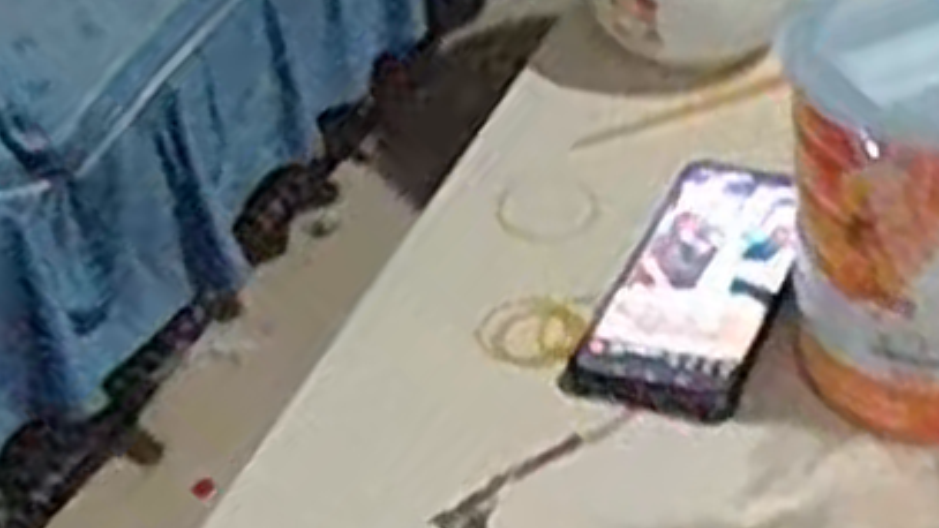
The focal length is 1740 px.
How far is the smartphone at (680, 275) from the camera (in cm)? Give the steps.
Edges: (749, 167), (640, 407)
Physical span across the view: about 12.0 cm
Span in the image = sqrt((749 - 640)^2 + (407 - 167)^2) = 264 px
Distance from the camera = focal length * physical span / span in the image = 1740 * 12.0 / 264 = 79.1 cm
